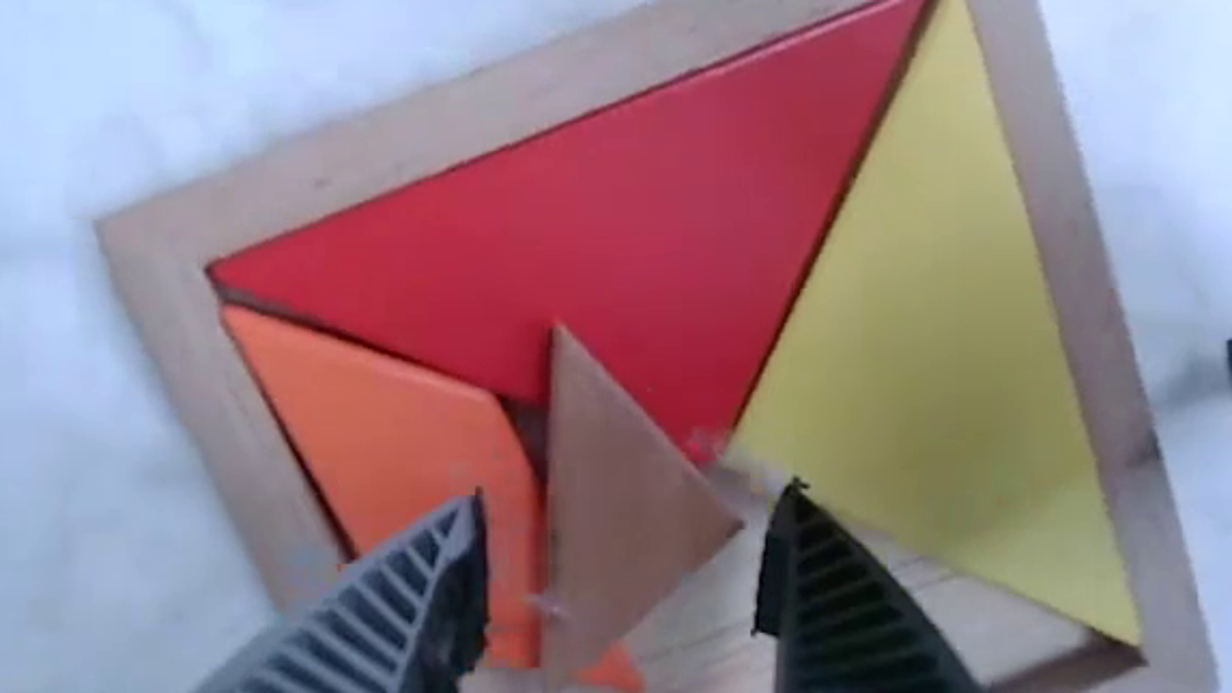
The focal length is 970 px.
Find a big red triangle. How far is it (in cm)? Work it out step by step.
Position in the image: (654, 250)
Edge pixels: (565, 124), (695, 456)
Size in pixels = √((695 - 565)² + (456 - 124)²) = 357 px
Physical size ≈ 4.6 cm
Distance = focal length × physical size / size in pixels = 970 × 4.6 / 357 = 12.5 cm
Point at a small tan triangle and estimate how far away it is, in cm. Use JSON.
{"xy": [618, 511], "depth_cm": 12.8}
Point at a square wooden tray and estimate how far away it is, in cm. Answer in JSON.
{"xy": [158, 304], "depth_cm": 12.3}
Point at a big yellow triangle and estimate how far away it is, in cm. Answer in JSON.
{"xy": [929, 334], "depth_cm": 12.9}
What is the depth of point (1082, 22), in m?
0.13
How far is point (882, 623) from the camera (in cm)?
10.0
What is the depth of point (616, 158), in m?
0.12
